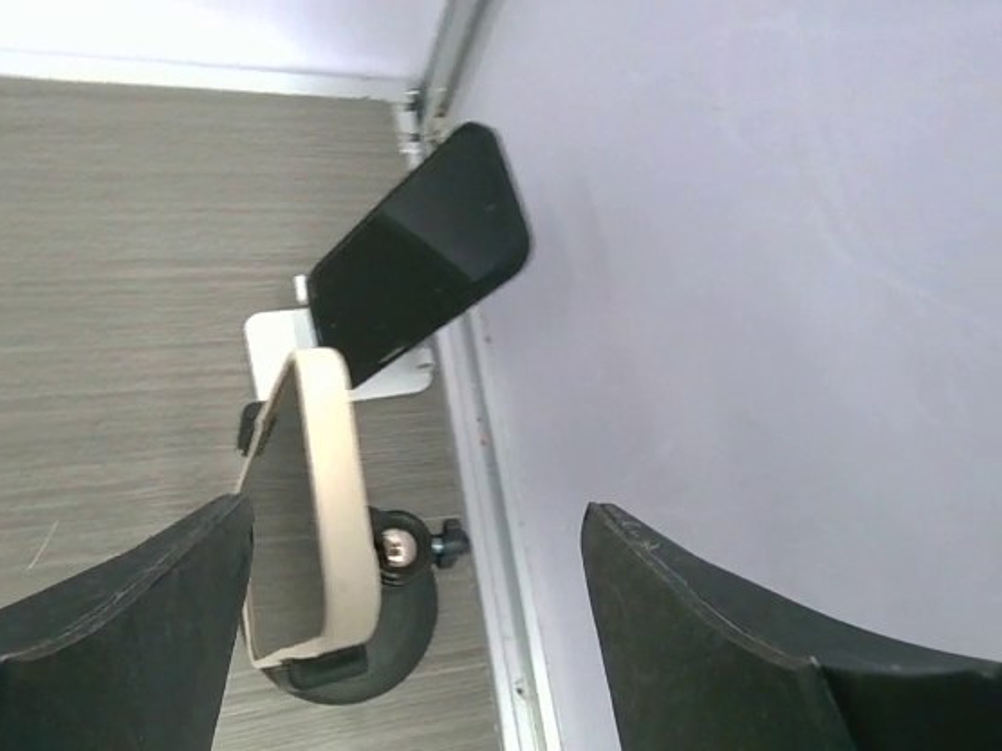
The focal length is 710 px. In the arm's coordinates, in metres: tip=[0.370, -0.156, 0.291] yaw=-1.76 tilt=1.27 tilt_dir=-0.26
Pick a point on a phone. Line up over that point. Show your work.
Phone: at (443, 242)
Where the gripper would land: (299, 642)
Gap right in the image ≈ 0.038 m
Gap up in the image ≈ 0.160 m
Image right, in the arm's axes = (cos(yaw), sin(yaw)) = (cos(-1.76), sin(-1.76)) = (-0.188, -0.982)
Image up, in the arm's axes = (-sin(yaw), cos(yaw)) = (0.982, -0.188)
Move = gap right × image right + gap up × image up = 0.038 × (-0.188, -0.982) + 0.160 × (0.982, -0.188) = (0.150, -0.067) m
Target = tip + move = (0.370, -0.156) + (0.150, -0.067) = (0.520, -0.223) m
Length of the move = √(0.150² + (-0.067)²) = 0.164 m
Lined up already (within 0.02 m)? 0.164 ≥ 0.02, so no
